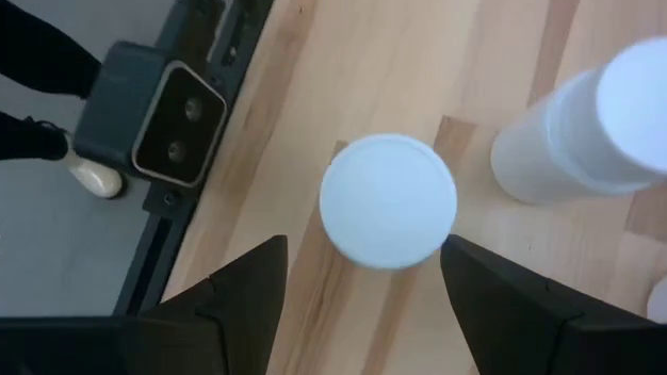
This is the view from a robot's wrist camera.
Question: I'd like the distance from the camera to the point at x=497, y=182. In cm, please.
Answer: 15.4 centimetres

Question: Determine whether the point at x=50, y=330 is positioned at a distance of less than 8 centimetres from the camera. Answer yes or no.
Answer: yes

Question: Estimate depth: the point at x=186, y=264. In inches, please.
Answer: 6.4 inches

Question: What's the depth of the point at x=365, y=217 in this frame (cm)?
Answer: 8.8 centimetres

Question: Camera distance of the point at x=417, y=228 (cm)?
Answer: 8.7 centimetres

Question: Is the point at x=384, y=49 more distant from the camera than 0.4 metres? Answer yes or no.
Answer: no

